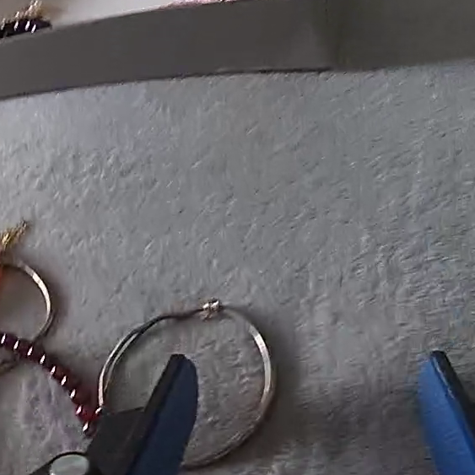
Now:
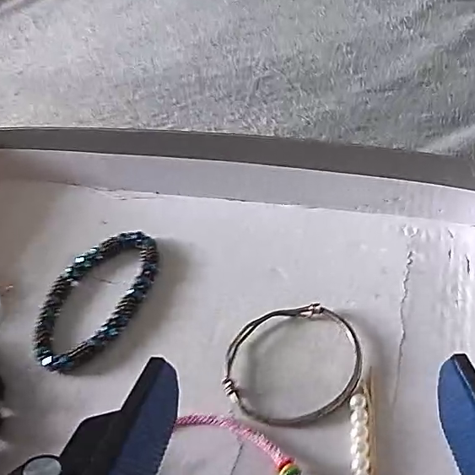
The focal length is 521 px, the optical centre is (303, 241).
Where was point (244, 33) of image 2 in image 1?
out of view
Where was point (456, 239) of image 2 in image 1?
out of view
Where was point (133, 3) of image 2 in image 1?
out of view
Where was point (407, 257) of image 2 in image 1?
out of view
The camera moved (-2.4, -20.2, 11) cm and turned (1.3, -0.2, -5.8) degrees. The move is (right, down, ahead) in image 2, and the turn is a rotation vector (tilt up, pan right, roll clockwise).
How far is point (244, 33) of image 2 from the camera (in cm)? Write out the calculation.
Match in image 1: out of view, so can't triangulate
Depth ≈ 35.7 cm
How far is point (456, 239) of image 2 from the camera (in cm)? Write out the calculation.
Match in image 1: out of view, so can't triangulate
Depth ≈ 21.7 cm
